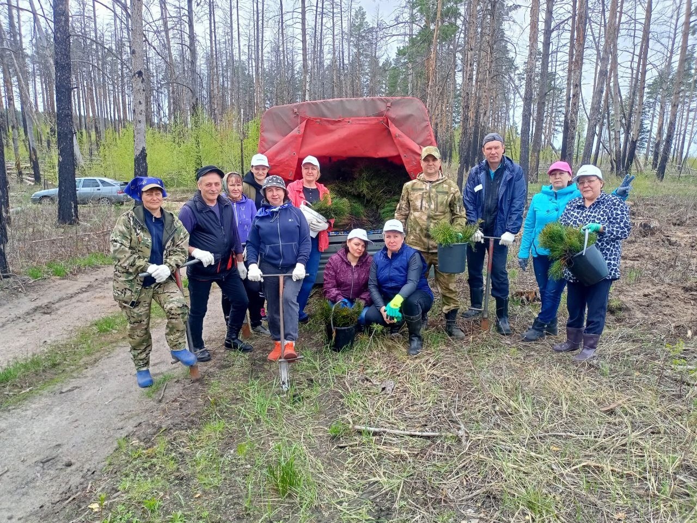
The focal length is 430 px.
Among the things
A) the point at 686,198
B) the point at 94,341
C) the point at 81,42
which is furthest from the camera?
the point at 81,42

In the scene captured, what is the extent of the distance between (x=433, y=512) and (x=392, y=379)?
1.52 metres

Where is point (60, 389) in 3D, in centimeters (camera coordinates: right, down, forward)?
(-286, 127, 425)

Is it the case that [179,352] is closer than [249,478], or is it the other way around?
[249,478]

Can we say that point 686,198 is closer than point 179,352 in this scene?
No

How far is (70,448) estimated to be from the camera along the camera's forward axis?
10.9 feet

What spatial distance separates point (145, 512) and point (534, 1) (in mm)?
15569

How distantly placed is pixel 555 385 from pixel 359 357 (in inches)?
71.9

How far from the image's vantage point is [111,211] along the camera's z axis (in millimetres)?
13336

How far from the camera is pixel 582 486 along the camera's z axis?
2633mm

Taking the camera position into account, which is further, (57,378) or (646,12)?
(646,12)

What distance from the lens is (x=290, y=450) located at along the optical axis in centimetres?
307

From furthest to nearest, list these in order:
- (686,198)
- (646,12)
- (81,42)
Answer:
(81,42) → (646,12) → (686,198)

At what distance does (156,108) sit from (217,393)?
4126 centimetres

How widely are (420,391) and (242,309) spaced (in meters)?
2.23

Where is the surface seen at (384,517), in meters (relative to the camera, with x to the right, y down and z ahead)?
(0.21, 1.51, 2.52)

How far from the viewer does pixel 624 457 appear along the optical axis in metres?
2.87

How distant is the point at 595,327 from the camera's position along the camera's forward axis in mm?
4152

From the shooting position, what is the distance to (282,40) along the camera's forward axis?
30766 millimetres

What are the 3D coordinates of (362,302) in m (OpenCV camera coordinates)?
(0.15, 0.45, 4.65)

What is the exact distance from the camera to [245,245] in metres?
4.69

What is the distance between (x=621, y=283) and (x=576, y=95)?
27.6ft

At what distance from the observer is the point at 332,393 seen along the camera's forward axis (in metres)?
3.87
